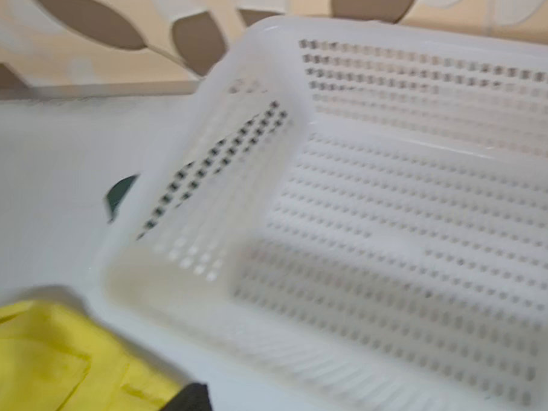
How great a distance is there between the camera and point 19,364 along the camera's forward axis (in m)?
0.419

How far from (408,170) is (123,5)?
343 millimetres

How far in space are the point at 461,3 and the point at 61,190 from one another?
463 millimetres

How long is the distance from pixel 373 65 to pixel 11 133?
1.566ft

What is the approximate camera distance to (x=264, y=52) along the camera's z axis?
14.98 inches

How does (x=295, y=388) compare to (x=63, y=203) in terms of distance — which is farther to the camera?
(x=63, y=203)

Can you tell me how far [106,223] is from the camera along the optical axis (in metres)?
0.480

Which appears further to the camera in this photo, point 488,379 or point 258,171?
point 258,171

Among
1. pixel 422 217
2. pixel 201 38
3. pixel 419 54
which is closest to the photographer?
pixel 419 54

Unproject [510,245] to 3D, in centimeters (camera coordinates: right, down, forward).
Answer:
(19.3, 3.3, 30.0)

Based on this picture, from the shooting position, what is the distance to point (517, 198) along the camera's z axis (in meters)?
0.313

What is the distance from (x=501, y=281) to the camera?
29.2cm

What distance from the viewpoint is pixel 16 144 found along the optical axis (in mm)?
596

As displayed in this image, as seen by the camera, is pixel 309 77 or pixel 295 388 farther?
pixel 309 77

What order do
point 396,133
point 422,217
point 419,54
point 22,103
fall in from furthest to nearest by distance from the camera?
1. point 22,103
2. point 396,133
3. point 422,217
4. point 419,54

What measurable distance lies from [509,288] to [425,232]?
82 millimetres

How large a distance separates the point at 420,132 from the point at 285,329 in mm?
206

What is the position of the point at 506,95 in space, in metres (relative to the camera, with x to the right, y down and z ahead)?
(0.185, -0.082, 0.287)

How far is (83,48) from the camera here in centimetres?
55.5

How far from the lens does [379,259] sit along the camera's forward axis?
34.3 centimetres

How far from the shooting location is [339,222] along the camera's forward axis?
37.4 cm

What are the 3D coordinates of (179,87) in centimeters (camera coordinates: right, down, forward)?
(-10.8, -13.8, 54.7)

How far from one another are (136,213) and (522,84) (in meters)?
0.303
